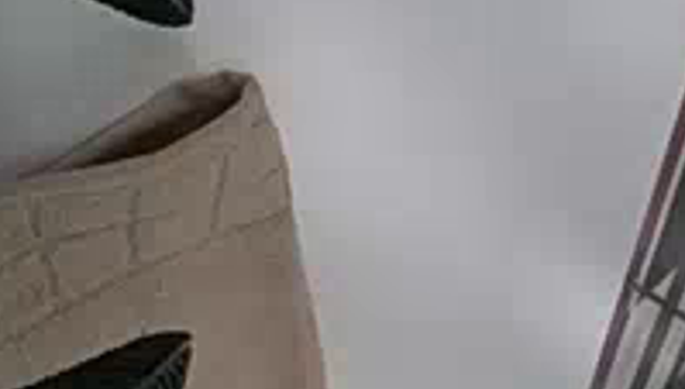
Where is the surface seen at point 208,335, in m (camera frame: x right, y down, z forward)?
(-0.057, 0.062, 0.347)

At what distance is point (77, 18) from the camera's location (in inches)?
9.52

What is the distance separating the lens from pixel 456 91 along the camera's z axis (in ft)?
1.287

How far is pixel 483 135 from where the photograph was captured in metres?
0.435

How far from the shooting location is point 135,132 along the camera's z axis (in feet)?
0.905

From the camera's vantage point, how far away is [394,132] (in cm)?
37.5

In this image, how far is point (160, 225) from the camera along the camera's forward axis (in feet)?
0.957

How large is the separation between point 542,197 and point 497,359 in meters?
0.168

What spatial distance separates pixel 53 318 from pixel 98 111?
0.251 ft

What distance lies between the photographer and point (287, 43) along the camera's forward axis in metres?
0.301

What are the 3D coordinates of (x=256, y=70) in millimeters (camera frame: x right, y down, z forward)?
(-32, -48, 297)

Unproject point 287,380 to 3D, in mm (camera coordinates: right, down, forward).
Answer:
(-27, 99, 410)

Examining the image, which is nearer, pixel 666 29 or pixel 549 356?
pixel 666 29

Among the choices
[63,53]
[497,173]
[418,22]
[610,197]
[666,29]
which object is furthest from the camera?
[610,197]

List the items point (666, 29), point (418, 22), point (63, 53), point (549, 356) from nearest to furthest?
point (63, 53), point (418, 22), point (666, 29), point (549, 356)

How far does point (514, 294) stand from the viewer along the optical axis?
23.07 inches

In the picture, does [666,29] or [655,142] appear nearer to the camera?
[666,29]

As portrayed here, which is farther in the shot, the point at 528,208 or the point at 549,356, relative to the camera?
the point at 549,356

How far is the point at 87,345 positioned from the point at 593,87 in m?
0.365

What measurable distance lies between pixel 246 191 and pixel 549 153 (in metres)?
0.271

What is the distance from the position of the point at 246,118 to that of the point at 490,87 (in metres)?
0.175

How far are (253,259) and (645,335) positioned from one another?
187.41 inches

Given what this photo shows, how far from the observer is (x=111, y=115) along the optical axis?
267 millimetres
